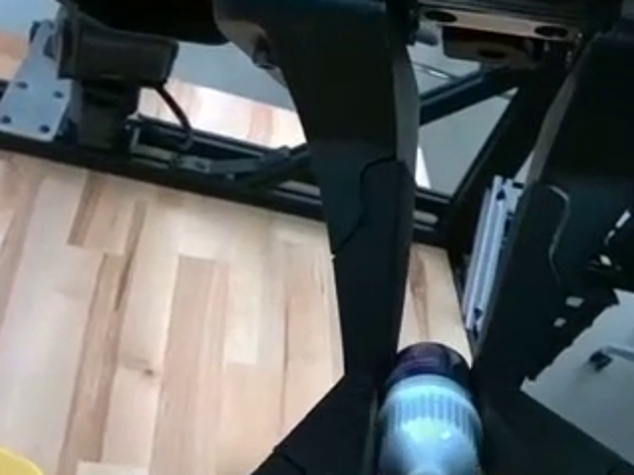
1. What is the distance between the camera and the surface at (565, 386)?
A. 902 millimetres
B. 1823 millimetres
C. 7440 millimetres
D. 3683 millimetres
B
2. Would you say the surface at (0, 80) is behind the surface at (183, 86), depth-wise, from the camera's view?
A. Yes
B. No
B
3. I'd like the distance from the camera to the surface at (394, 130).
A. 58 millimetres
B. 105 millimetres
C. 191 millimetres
B
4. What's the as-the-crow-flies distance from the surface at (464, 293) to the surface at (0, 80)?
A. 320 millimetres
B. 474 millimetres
B
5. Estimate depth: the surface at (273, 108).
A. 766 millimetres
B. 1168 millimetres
A
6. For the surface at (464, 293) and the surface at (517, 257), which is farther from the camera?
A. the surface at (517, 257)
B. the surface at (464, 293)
B
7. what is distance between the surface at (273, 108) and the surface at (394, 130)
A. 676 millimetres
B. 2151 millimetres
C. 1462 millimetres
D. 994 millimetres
A
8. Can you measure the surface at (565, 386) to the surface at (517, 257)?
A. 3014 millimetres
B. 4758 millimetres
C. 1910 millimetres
C
